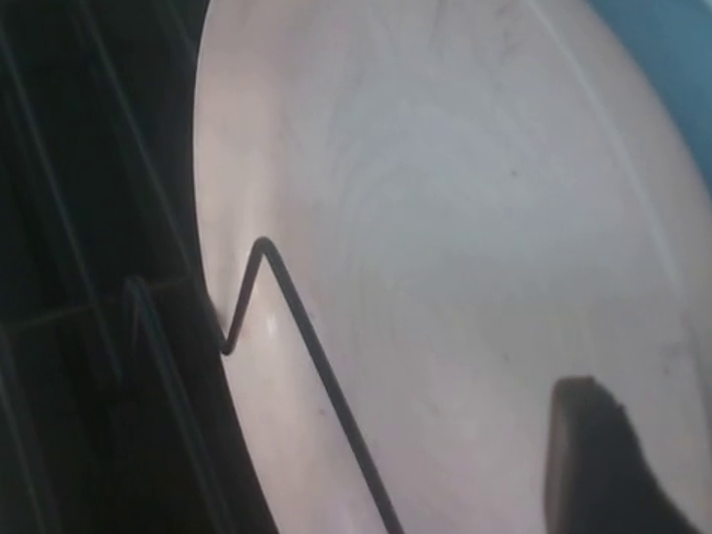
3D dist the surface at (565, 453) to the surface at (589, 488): 1.3 cm
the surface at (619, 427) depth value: 9.7 cm
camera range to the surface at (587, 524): 7.8 cm
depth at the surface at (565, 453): 9.7 cm
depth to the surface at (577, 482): 8.7 cm
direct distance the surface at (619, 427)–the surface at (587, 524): 2.1 cm
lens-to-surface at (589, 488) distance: 8.4 cm
